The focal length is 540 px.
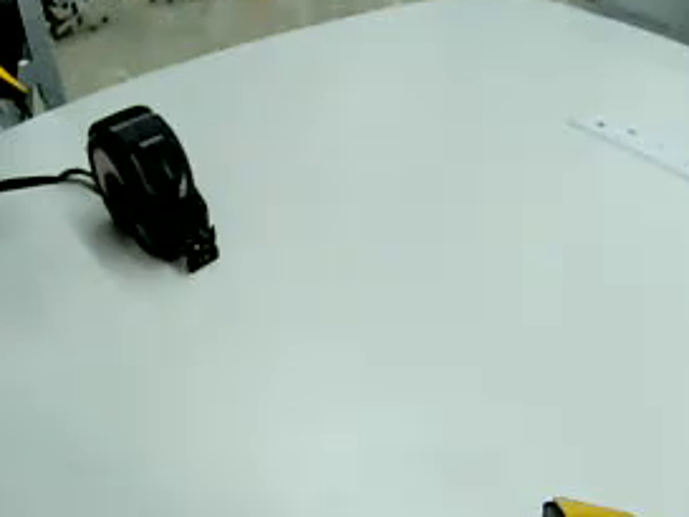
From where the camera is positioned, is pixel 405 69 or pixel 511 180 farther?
pixel 405 69

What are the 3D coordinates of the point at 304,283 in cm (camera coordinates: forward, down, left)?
(31.3, 1.5, 2.3)

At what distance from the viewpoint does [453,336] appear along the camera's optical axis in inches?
10.65

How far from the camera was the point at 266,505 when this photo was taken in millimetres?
200

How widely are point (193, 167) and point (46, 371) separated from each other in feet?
0.74

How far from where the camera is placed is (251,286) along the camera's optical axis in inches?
12.29

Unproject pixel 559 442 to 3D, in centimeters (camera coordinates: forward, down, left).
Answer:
(21.6, 8.1, -9.8)

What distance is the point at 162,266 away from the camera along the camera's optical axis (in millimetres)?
330

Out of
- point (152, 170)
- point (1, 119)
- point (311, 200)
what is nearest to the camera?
point (152, 170)

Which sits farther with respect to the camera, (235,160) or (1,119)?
(1,119)

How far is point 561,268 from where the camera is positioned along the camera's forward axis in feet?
1.01

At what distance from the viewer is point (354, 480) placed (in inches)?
8.21

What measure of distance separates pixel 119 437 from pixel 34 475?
0.05 meters

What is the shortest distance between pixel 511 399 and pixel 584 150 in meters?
0.28

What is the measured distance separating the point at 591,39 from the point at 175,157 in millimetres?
668

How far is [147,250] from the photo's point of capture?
33.9 centimetres

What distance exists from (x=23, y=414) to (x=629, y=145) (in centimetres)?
50.4

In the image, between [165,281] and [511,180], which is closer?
[165,281]

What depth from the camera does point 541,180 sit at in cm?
38.9

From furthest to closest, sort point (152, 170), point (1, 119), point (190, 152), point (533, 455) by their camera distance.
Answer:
point (1, 119) → point (190, 152) → point (152, 170) → point (533, 455)

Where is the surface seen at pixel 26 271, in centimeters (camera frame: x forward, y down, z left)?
(32.9, 1.1, 22.2)

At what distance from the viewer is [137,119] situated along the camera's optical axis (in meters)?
0.32

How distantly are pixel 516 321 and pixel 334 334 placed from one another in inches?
3.84
